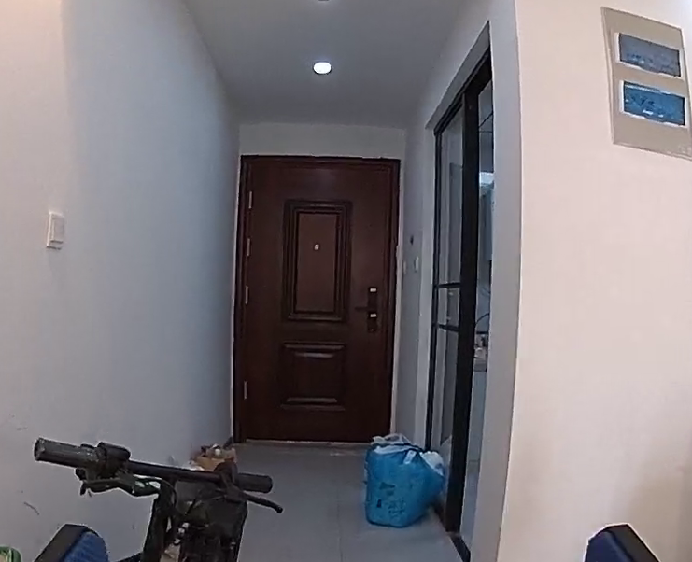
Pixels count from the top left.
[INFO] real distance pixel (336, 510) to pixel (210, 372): 116.9 cm.
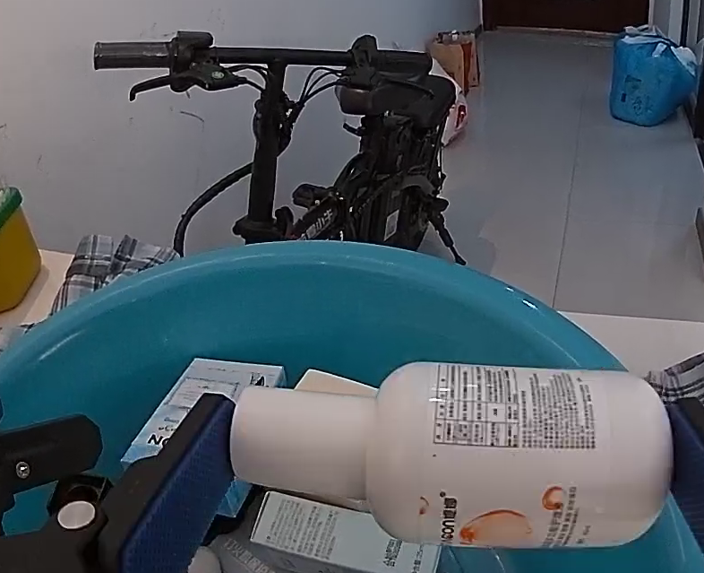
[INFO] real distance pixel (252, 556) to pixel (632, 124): 248.7 cm.
